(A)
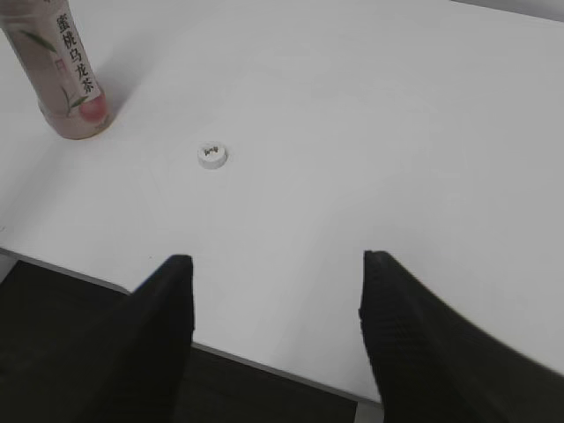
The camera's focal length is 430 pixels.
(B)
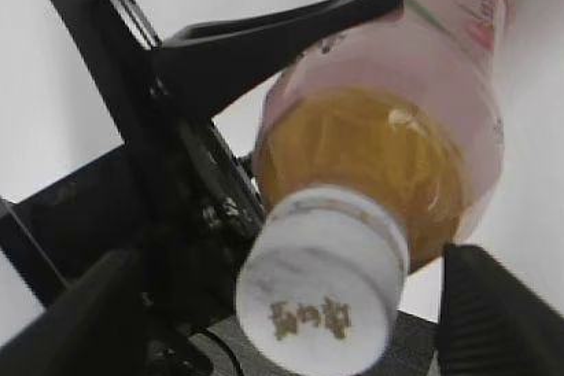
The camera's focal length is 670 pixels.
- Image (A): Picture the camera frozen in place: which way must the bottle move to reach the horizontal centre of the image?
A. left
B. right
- B
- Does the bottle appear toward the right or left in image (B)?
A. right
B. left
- A
